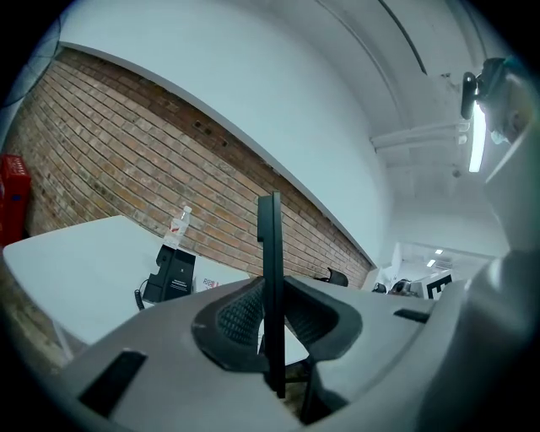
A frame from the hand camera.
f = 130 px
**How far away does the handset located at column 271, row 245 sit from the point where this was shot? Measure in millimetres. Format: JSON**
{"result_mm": 111}

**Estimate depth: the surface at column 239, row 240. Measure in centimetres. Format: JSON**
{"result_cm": 76.6}

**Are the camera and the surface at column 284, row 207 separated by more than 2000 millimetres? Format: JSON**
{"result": false}

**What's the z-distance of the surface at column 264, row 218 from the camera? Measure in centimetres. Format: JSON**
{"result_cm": 11.6}

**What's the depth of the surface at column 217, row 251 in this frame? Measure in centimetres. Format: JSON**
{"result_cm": 70.5}

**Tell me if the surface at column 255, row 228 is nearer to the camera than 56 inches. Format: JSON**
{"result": true}

